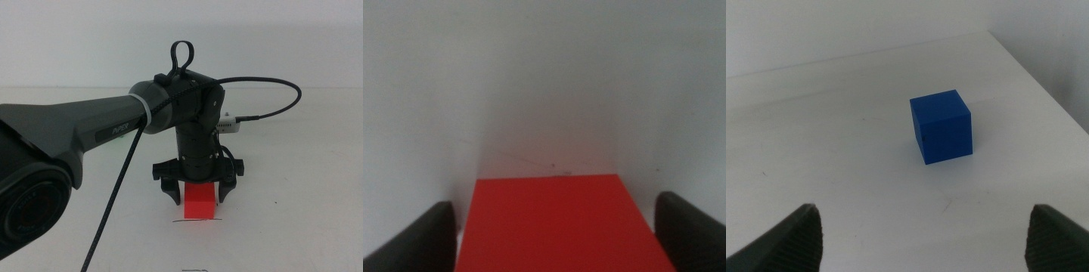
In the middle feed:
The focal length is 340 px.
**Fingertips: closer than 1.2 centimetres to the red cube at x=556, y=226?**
Nope.

